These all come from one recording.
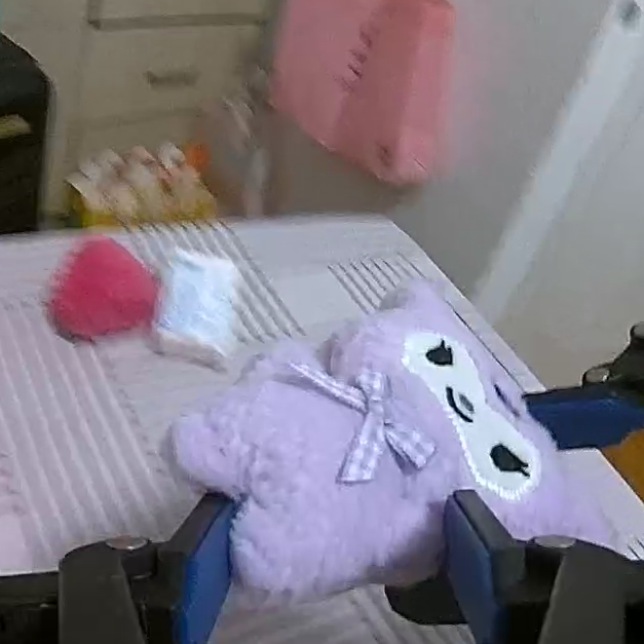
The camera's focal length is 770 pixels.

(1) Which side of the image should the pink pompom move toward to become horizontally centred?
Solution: right
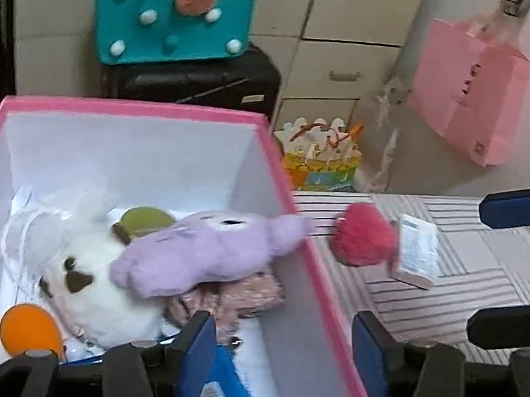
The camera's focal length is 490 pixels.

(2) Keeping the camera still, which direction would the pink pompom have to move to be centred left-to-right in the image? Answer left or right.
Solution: left
